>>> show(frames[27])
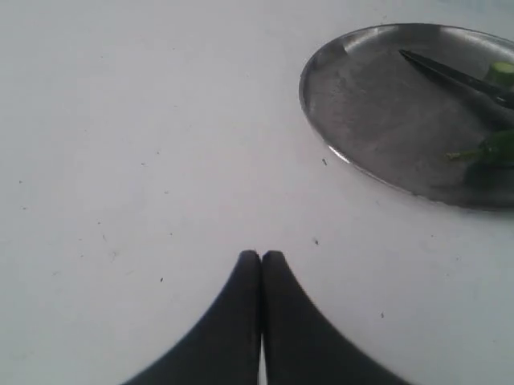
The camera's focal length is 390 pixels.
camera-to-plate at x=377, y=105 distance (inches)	14.2
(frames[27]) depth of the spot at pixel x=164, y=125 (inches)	13.4
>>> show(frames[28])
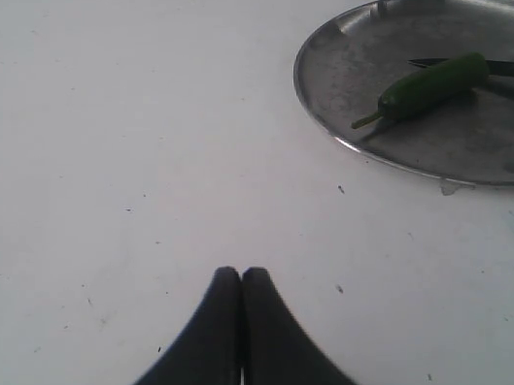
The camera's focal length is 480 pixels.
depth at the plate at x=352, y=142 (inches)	13.2
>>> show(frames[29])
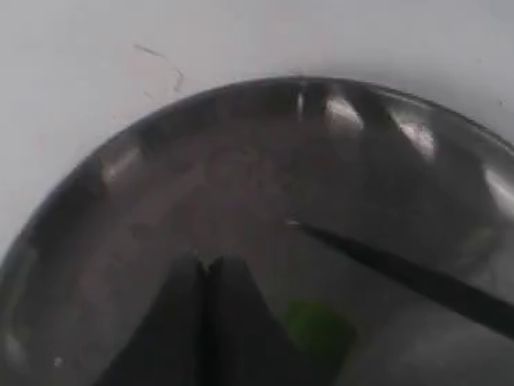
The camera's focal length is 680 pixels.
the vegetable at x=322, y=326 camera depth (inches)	11.5
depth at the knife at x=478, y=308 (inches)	11.9
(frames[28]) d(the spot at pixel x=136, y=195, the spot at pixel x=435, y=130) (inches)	8.5
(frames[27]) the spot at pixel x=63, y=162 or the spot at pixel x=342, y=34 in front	spot at pixel x=63, y=162
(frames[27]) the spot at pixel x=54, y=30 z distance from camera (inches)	18.3
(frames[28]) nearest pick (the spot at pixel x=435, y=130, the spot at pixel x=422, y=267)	spot at pixel x=422, y=267
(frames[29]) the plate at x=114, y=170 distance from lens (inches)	11.8
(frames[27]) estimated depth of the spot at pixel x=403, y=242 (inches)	10.1
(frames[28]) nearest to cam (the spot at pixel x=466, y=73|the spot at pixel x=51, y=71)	spot at pixel x=466, y=73
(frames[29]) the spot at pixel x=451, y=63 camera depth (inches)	13.3
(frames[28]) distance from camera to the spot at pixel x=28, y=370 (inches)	9.2
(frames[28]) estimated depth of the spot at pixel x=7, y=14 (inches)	21.8
